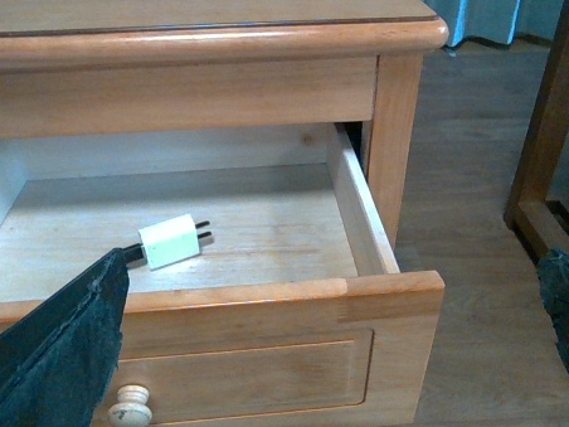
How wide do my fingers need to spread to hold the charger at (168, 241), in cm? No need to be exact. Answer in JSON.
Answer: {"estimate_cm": 4}
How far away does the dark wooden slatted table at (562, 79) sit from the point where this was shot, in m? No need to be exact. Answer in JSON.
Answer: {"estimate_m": 0.79}
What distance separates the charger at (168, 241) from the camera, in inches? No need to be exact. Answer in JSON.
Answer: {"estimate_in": 17}
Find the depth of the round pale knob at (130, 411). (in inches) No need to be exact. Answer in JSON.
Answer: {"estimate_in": 11}
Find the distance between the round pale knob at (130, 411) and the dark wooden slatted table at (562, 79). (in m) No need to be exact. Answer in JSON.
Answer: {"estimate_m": 0.78}
